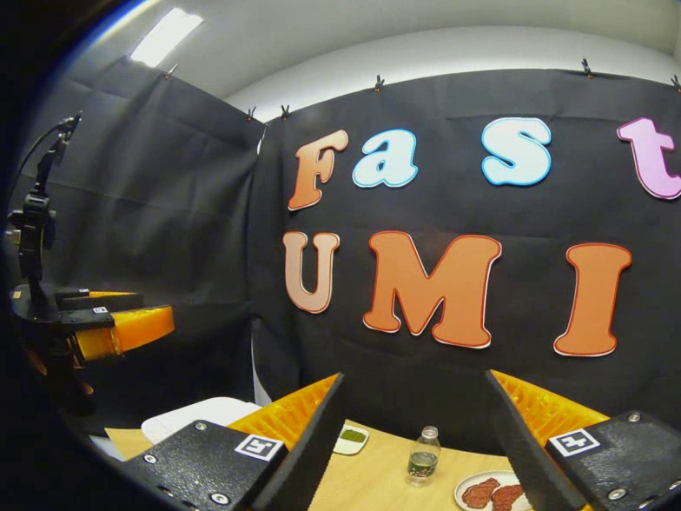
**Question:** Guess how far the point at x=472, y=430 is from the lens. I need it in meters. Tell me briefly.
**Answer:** In this image, the depth of the point at x=472, y=430 is roughly 0.533 meters.

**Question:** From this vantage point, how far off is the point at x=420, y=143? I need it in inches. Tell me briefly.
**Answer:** The depth of the point at x=420, y=143 is 27.6 inches.

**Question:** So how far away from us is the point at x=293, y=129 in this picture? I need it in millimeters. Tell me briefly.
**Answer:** The estimated depth of the point at x=293, y=129 from the camera is 1076 millimeters.

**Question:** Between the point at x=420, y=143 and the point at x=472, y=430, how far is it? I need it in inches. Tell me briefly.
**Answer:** The Euclidean distance from the point at x=472, y=430 to the point at x=420, y=143 measures 36.2 inches.

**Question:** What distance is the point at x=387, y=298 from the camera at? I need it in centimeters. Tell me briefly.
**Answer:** The point at x=387, y=298 lies at roughly 71.3 centimeters from the camera.

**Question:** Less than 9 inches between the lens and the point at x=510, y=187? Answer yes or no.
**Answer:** no

